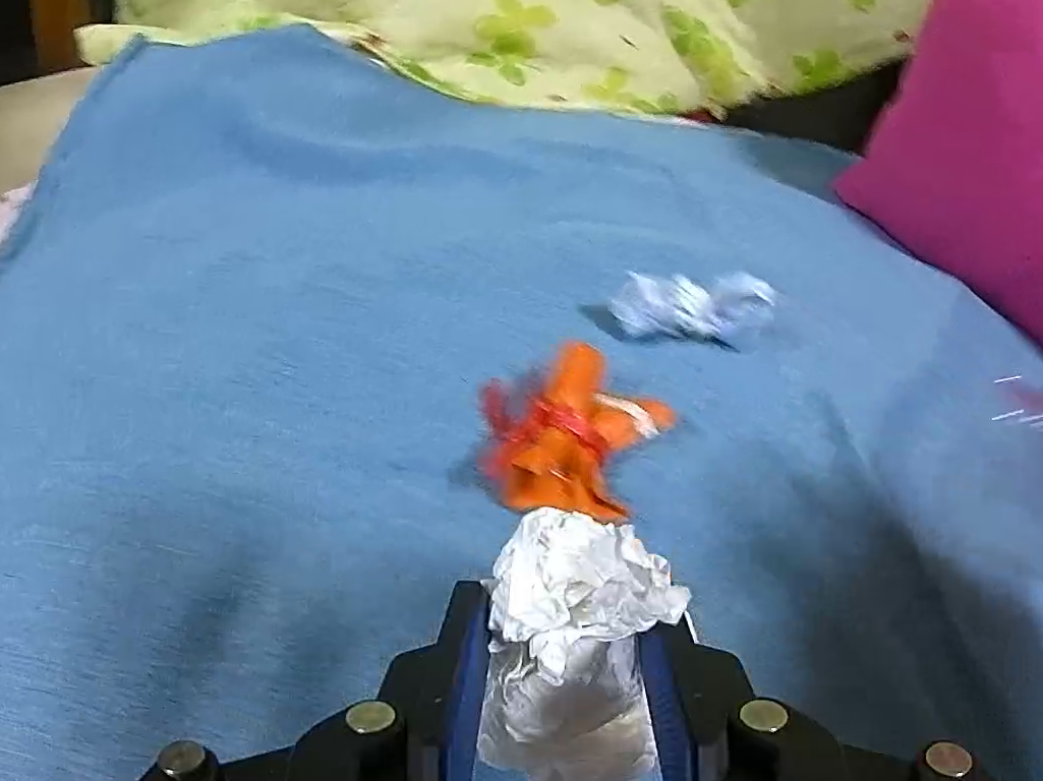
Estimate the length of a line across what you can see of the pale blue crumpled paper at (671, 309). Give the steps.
Actual size ≈ 8.1 cm
Edges: (606, 309), (774, 309)
Size in pixels = 774 − 606 = 168 px
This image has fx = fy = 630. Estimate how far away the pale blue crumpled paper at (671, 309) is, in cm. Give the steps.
Distance from the camera = focal length × actual size ÷ size in pixels = 630 × 8.1 ÷ 168 = 30.4 cm
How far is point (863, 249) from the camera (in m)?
0.420
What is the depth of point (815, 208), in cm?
46.5
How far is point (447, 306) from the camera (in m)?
0.300
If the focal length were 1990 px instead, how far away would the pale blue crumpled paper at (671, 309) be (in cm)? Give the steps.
Distance from the camera = focal length × actual size ÷ size in pixels = 1990 × 8.1 ÷ 168 = 95.9 cm
